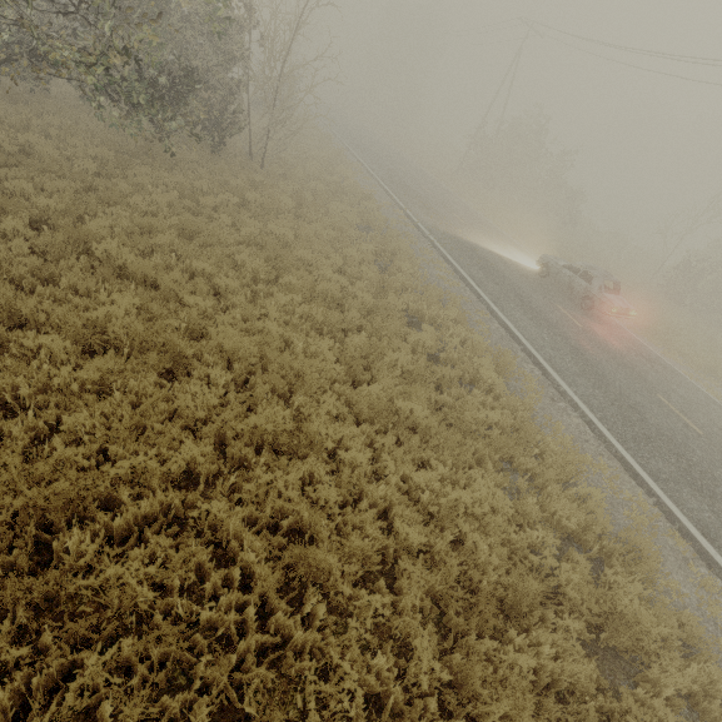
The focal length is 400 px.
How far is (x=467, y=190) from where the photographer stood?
32029 mm

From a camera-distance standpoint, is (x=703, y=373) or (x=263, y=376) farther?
(x=703, y=373)

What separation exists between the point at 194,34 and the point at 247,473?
15.3 metres

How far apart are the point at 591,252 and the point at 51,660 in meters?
33.5

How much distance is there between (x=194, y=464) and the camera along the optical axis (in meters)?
5.15

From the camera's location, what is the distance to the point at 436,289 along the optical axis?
38.7 ft

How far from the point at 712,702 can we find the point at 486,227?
21.9m

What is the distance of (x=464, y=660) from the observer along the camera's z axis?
4.25 m

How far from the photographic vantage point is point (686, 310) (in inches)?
881

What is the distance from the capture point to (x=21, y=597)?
3392 mm

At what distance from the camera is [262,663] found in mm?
3918

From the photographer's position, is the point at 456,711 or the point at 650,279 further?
the point at 650,279

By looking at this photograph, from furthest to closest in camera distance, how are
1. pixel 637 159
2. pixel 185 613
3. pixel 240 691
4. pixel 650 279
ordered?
pixel 637 159
pixel 650 279
pixel 185 613
pixel 240 691

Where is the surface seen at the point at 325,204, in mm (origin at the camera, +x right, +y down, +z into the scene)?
(-1466, -6523, 16736)

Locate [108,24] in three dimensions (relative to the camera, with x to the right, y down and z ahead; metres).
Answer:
(-4.41, -5.86, 6.96)

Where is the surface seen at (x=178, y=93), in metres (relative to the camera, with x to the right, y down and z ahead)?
(-5.46, -8.00, 11.96)

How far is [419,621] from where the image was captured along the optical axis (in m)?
4.78

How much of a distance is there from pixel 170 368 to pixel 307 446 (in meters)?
2.67

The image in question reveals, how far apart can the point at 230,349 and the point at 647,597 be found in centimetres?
728

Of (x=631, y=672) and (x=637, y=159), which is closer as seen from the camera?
(x=631, y=672)

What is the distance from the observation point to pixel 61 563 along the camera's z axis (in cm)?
394

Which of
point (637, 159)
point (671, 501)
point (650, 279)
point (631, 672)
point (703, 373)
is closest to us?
point (631, 672)

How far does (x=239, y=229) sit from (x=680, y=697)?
1273cm
